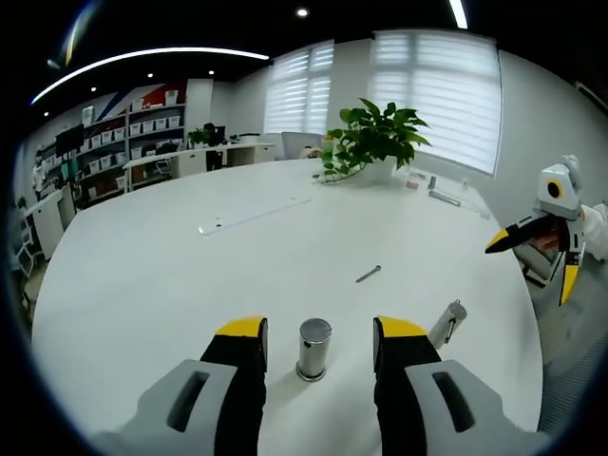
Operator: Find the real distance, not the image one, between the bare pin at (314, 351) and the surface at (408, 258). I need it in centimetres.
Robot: 25.3 cm
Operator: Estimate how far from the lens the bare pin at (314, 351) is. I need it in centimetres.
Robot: 11.1 cm
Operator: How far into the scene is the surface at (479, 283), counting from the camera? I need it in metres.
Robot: 0.250 m
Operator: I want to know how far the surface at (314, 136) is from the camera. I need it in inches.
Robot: 65.4 in
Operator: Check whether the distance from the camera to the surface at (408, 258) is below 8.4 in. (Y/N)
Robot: N
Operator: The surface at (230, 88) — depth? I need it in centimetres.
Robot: 406.5 cm
